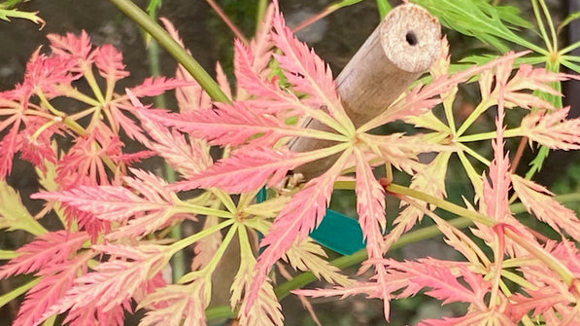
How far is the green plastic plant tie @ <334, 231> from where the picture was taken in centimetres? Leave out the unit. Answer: 32.4
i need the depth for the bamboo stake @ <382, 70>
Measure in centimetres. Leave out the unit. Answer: 27.8
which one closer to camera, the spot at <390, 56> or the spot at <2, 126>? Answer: spot at <390, 56>
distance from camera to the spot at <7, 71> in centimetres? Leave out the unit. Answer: 76.0
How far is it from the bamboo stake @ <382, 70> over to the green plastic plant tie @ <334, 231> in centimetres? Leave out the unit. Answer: 6.3
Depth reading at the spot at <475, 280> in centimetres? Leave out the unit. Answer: 29.0
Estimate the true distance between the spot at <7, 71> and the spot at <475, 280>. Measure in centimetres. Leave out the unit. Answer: 54.5
